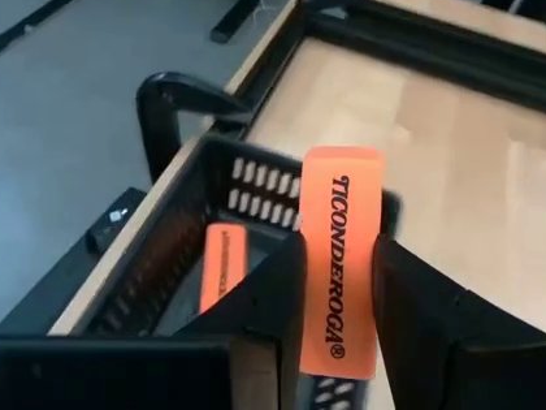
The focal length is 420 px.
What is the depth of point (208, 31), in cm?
191.6
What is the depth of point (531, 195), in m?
0.316
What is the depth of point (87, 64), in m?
1.682
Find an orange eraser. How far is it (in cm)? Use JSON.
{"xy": [339, 254], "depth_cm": 10.1}
